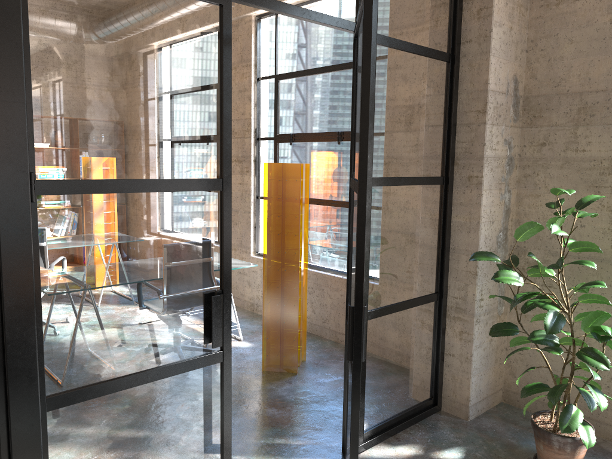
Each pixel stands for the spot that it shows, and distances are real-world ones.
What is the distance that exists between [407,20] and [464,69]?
55cm

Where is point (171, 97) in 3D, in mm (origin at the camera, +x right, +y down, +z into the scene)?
(-520, -511, 2054)

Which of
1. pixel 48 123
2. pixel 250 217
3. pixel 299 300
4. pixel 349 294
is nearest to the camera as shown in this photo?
pixel 48 123

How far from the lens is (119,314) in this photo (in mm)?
2002

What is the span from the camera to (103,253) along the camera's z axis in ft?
6.34

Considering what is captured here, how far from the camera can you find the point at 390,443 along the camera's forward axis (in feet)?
10.4

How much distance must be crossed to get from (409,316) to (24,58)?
247cm

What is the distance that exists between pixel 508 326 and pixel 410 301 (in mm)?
578

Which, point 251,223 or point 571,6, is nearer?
point 571,6

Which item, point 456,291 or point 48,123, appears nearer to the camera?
point 48,123

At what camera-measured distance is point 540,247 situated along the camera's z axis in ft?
11.3

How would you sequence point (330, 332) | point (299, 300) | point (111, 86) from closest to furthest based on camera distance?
point (111, 86), point (299, 300), point (330, 332)

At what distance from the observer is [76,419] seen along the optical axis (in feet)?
6.34

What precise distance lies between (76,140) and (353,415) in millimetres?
1471

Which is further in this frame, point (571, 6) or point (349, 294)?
point (571, 6)

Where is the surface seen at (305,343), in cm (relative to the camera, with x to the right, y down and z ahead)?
(-1, 96, 442)

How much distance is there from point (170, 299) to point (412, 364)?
1817mm

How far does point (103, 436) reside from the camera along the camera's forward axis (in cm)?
201

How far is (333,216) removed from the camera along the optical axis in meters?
4.93

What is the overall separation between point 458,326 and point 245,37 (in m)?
3.77

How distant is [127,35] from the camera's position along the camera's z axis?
6.26 feet

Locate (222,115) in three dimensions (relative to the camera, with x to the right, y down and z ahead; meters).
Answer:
(-0.35, -0.48, 2.21)

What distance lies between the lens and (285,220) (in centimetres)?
404
